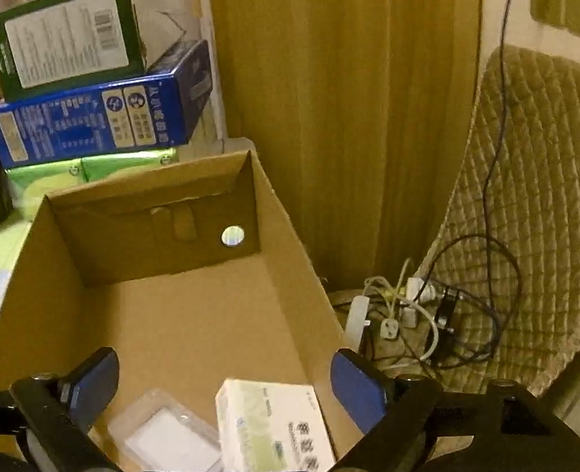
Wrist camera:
pixel (410, 34) camera distance = 0.695 metres
pixel (67, 341) observed depth = 0.351 metres
pixel (332, 232) z distance from camera = 0.911 metres
farther item, pixel (439, 143) vs pixel (233, 6) = pixel (439, 143)
